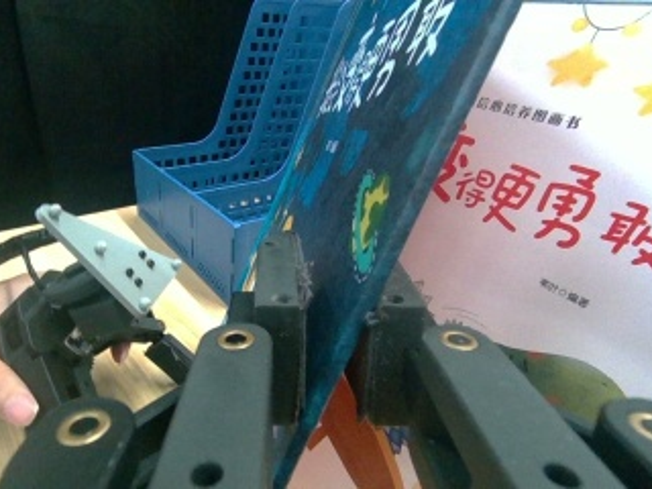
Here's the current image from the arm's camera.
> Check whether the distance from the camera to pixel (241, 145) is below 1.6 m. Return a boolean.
True
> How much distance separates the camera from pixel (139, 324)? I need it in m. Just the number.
0.284
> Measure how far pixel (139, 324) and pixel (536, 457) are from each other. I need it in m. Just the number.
0.276
